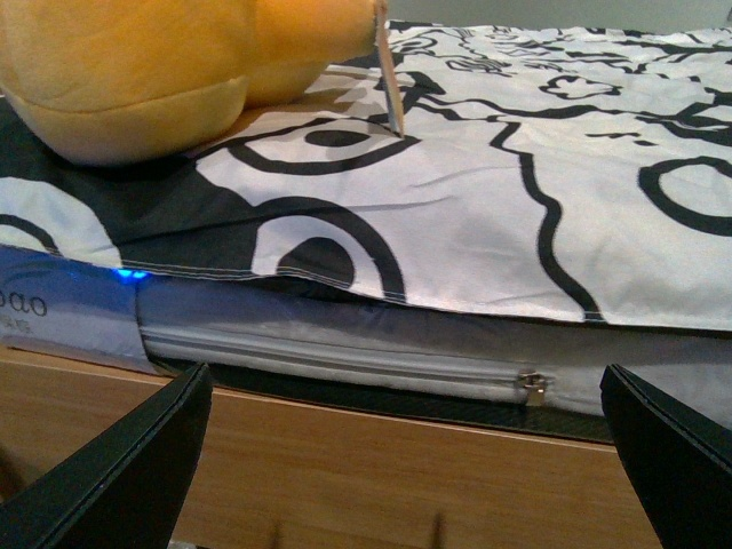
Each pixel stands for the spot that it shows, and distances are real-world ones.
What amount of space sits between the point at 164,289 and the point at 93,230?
1.75 inches

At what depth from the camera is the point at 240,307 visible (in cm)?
22.7

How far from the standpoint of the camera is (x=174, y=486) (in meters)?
0.08

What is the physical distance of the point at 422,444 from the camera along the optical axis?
24.3 centimetres

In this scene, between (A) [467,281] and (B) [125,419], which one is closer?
(B) [125,419]

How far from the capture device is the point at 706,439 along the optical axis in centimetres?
7.4

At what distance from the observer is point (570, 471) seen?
23.0 cm

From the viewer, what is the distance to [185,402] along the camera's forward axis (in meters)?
0.09

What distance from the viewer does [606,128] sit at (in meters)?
0.29

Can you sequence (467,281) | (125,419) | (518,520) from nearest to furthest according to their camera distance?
(125,419)
(467,281)
(518,520)

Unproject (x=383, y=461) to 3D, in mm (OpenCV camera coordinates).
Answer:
(10, 102, 255)

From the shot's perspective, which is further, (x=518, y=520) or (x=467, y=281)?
(x=518, y=520)

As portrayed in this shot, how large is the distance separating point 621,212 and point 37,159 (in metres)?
0.27

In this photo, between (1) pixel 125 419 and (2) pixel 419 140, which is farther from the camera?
(2) pixel 419 140

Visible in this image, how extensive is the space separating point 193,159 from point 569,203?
178 millimetres

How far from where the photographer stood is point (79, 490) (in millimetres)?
64

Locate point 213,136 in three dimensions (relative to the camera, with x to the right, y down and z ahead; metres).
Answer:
(-0.080, -0.075, 0.237)

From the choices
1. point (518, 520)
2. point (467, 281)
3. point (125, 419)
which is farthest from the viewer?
point (518, 520)

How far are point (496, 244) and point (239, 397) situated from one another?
0.16 metres

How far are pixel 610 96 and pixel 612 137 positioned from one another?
136 millimetres

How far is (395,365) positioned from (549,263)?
0.288ft

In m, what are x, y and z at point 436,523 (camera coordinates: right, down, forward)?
(0.042, 0.145, 0.269)

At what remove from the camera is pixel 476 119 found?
0.29 meters
